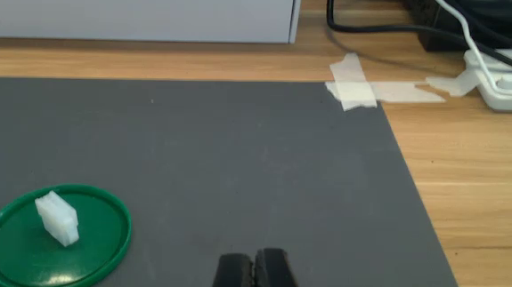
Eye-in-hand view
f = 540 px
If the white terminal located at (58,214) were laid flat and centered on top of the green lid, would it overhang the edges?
No.
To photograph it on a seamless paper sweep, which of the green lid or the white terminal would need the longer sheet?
The green lid.
